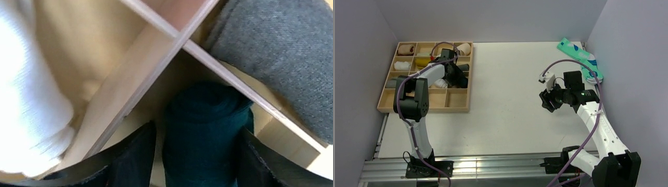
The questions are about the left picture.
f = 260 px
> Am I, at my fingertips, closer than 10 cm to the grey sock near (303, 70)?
yes
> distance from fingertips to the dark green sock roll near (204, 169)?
3.1 cm
